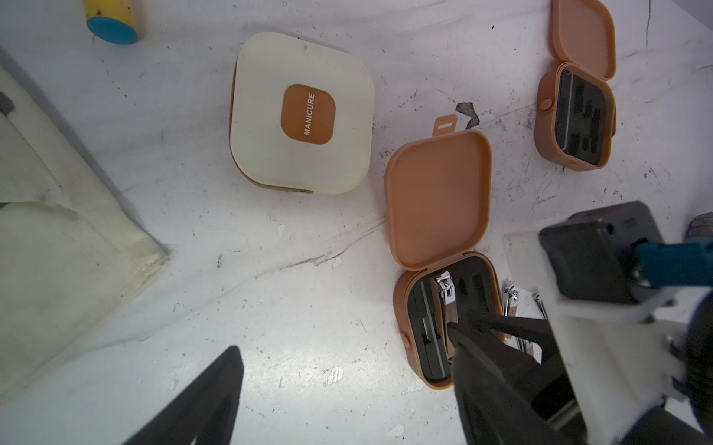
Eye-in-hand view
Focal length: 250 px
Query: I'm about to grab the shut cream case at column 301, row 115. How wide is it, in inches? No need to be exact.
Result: 4 in
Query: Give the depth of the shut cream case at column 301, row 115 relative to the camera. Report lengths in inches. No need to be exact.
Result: 7 in
